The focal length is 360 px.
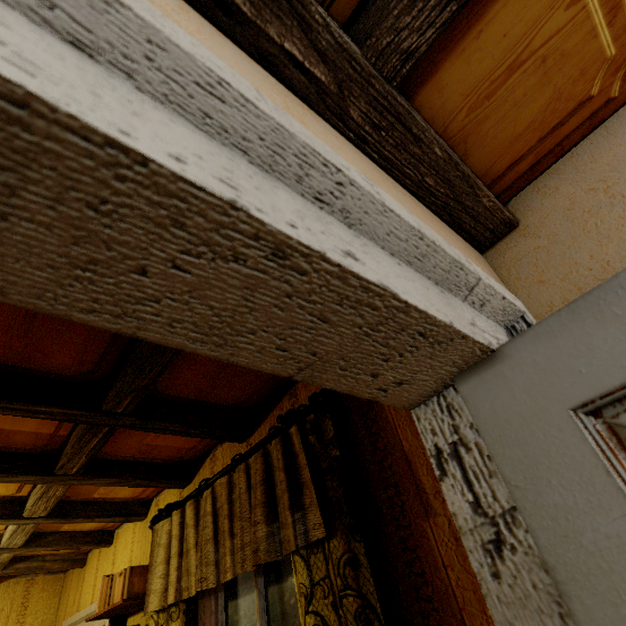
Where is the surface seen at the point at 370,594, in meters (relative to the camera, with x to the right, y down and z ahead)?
(0.19, 0.94, 1.19)

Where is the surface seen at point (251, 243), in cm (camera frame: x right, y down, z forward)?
(-6, -7, 38)

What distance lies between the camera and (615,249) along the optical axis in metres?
1.10

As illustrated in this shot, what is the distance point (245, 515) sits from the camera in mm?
1747

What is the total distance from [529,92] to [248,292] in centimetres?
122

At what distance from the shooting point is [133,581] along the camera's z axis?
2.44m

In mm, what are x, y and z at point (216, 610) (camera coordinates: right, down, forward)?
(-548, 1699, 2036)

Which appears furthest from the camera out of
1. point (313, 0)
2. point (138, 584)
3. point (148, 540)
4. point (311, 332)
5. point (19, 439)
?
point (148, 540)

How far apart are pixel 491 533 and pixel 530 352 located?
0.30 meters

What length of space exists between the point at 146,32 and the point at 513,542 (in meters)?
0.80

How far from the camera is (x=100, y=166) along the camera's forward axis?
0.29 metres

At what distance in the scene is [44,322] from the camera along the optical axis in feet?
4.76

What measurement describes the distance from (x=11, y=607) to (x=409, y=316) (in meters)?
5.95

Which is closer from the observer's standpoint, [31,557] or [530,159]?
[530,159]

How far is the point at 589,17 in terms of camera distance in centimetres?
101

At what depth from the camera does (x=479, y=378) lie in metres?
0.65

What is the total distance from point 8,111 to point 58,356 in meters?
1.67

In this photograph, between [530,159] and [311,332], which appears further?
[530,159]

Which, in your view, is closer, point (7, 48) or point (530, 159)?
point (7, 48)

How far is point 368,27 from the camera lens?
855mm

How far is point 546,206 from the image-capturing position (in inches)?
51.8

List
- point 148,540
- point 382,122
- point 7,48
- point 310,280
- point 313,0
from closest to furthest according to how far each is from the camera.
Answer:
point 7,48 → point 310,280 → point 313,0 → point 382,122 → point 148,540

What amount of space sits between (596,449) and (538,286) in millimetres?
889
